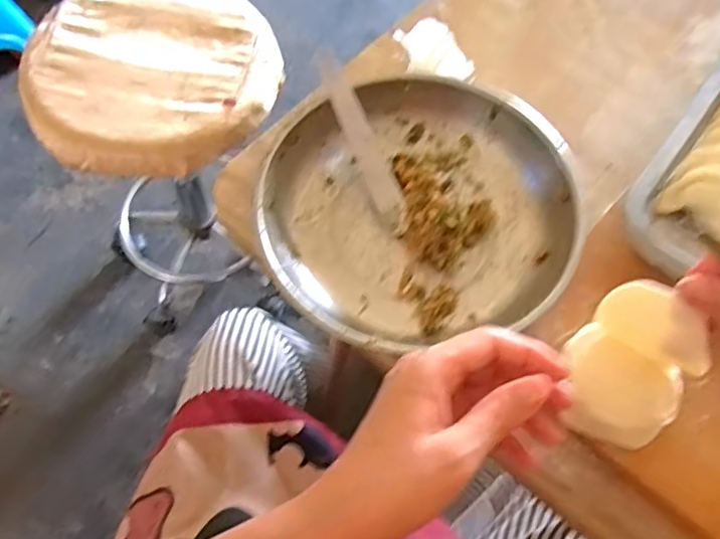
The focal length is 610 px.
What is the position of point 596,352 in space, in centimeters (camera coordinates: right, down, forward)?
(14.2, 5.0, 36.2)

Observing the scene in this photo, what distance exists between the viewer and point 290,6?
145.5 cm

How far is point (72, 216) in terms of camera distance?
126.4 centimetres

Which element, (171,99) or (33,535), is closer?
(171,99)

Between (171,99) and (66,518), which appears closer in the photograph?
(171,99)

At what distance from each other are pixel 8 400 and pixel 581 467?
3.479 ft

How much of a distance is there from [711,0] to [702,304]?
1.323 ft

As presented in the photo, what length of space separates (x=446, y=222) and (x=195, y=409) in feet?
1.062

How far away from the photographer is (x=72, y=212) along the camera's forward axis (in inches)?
49.74

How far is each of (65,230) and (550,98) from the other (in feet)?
3.526

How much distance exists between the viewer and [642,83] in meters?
0.529

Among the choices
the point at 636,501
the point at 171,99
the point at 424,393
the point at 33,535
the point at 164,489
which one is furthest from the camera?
the point at 33,535

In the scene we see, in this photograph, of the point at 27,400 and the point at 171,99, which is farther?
the point at 27,400

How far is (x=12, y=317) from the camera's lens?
118.0 centimetres

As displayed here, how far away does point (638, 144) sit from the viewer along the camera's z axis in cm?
49.6

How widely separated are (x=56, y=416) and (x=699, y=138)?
43.81 inches

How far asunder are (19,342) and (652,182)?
1.147 meters

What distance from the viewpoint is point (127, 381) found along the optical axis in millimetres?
1138

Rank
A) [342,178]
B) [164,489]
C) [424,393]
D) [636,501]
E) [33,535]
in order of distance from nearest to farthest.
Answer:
[424,393], [636,501], [342,178], [164,489], [33,535]

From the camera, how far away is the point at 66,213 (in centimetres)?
126.2

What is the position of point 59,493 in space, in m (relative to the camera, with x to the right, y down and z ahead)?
(-0.529, 0.394, 1.067)

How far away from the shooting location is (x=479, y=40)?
0.541 meters

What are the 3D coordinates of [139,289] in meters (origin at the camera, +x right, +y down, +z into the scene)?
(-0.438, 0.039, 1.202)
